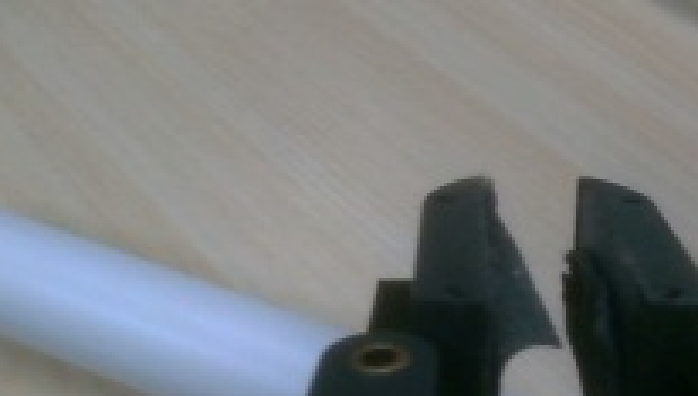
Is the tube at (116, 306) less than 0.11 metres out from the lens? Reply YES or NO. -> NO
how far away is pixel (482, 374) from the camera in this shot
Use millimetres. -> 76 millimetres
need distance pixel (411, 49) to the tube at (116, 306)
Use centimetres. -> 10.7 centimetres
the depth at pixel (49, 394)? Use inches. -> 6.8 inches
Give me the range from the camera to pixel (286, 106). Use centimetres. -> 20.7 centimetres
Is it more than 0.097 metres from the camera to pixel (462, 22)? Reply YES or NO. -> YES
